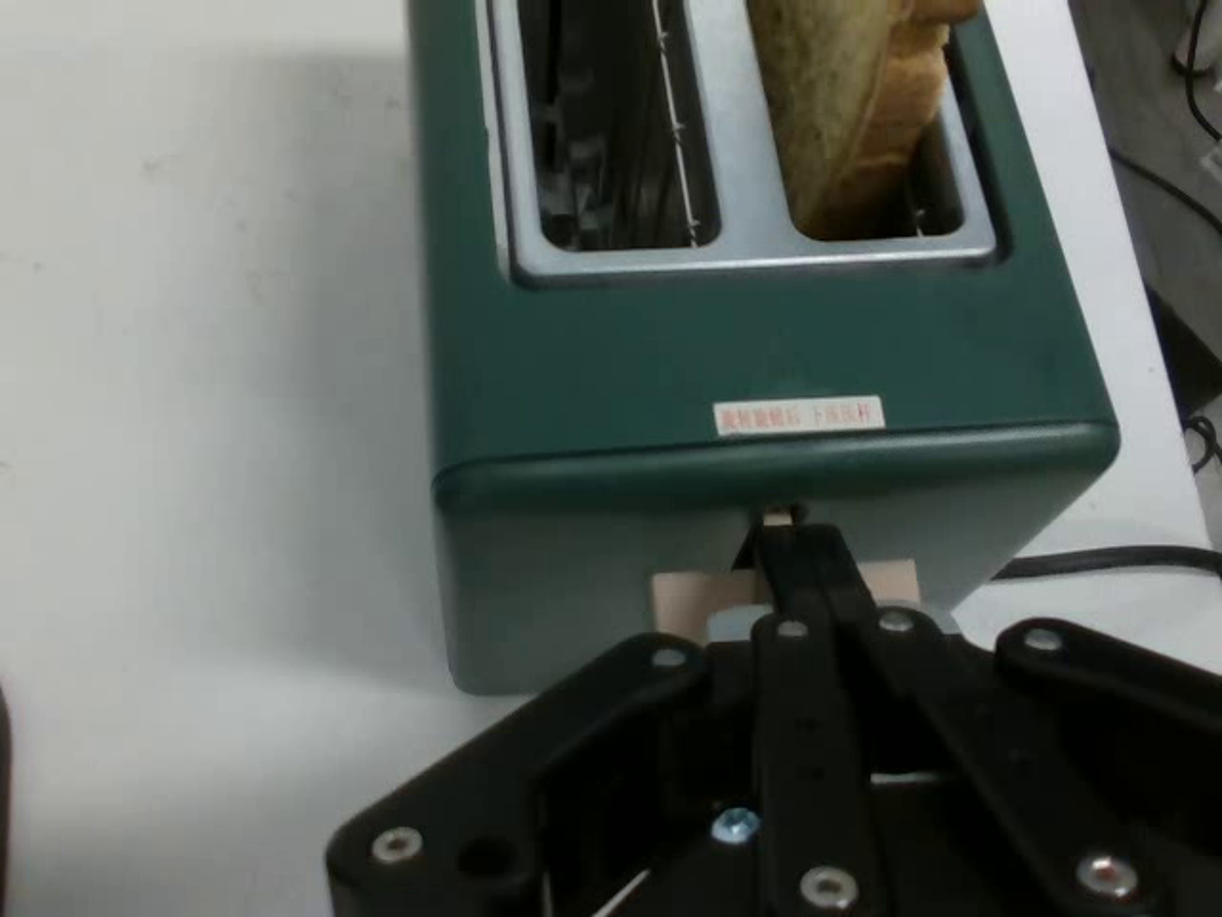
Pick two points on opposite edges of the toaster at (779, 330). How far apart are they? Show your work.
Physical size ~ 12.0 cm
Edge pixels: (429, 348), (1081, 315)
Apparent size = sqrt((1081 - 429)**2 + (348 - 315)**2) = 653 px
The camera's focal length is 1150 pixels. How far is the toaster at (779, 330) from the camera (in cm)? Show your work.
Distance from the camera = focal length * physical size / apparent size = 1150 * 12.0 / 653 = 21.1 cm
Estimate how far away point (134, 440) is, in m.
0.357
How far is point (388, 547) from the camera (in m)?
0.350
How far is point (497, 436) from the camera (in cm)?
19.5
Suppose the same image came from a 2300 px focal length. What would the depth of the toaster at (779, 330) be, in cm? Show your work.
Distance from the camera = focal length * physical size / apparent size = 2300 * 12.0 / 653 = 42.3 cm
